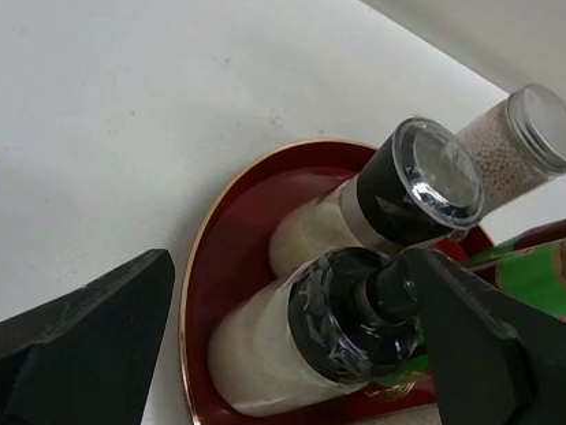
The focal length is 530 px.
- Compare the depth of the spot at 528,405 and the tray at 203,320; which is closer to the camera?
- the spot at 528,405
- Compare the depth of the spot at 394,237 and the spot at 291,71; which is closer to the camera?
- the spot at 394,237
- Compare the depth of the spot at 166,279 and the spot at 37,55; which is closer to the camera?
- the spot at 166,279
